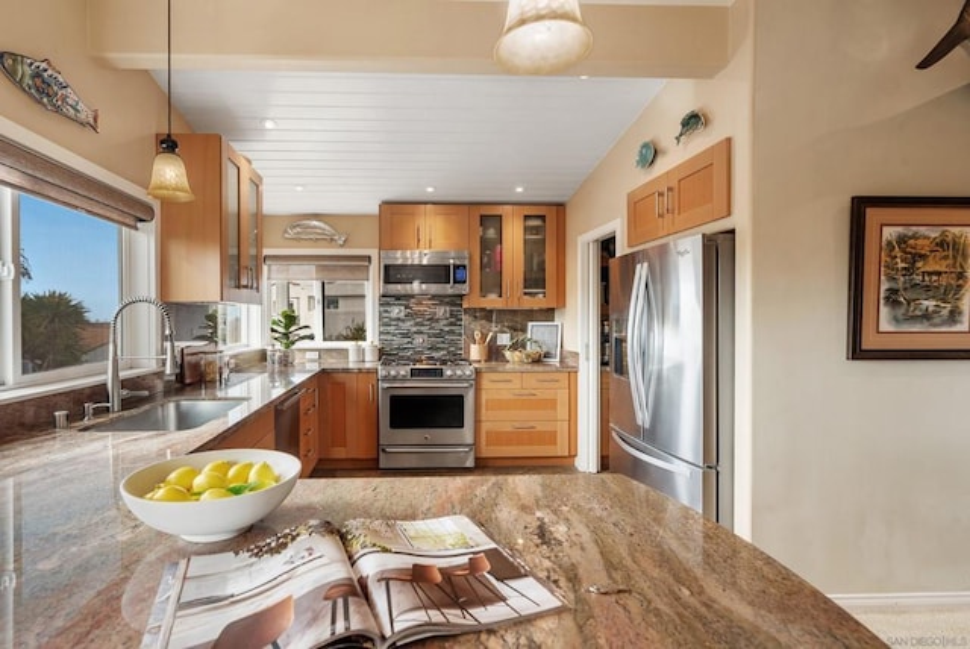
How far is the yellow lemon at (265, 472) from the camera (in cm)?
84.4
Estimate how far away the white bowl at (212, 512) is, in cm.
74.9
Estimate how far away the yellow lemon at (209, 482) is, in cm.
81.6
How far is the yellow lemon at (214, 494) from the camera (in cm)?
76.8
